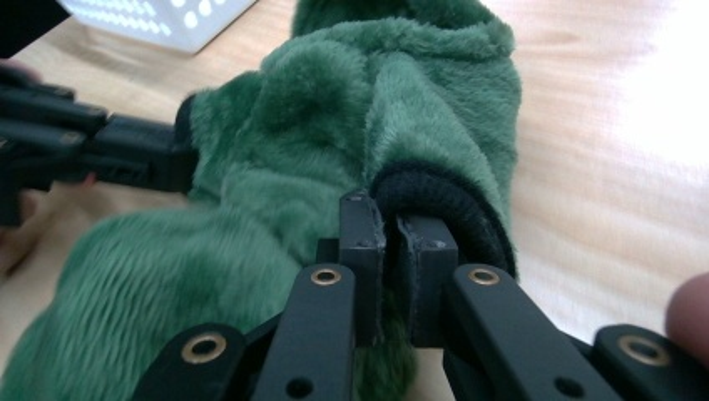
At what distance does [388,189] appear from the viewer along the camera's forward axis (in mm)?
92

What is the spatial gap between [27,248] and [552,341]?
24.7 centimetres

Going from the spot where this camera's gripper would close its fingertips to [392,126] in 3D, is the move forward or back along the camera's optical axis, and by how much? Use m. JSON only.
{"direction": "back", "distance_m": 0.019}

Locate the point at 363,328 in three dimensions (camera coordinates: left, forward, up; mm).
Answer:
(-2, 78, -28)

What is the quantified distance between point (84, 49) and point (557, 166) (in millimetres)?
401

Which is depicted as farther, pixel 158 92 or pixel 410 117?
pixel 158 92

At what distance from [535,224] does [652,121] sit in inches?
2.75

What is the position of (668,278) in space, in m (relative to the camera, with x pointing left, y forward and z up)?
(-0.101, 0.116, -0.025)

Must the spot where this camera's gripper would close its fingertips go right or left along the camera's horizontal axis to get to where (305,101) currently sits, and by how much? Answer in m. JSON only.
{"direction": "left", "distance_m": 0.027}

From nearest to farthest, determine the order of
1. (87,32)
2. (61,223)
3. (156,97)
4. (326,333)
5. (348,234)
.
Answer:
(326,333)
(348,234)
(61,223)
(156,97)
(87,32)

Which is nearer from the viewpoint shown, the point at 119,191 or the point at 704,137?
the point at 704,137

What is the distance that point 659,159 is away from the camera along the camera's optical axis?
13.9cm

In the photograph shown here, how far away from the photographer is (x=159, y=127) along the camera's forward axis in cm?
16.9

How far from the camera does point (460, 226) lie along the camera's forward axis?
87 millimetres

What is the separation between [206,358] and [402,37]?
0.11m

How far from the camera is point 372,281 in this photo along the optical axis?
0.08m

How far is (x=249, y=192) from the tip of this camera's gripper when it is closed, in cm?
4.7

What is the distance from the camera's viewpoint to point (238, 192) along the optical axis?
126mm

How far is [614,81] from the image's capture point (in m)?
0.17

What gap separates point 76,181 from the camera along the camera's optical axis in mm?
139

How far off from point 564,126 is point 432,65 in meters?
0.08

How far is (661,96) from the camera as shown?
0.506 ft

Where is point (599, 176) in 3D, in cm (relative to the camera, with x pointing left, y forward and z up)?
(-9.6, 14.1, 0.9)

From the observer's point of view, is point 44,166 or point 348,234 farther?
point 44,166

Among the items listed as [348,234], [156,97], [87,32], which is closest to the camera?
[348,234]

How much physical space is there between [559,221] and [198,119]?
151 mm

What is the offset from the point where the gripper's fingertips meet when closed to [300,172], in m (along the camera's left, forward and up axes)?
(0.028, 0.019, 0.016)
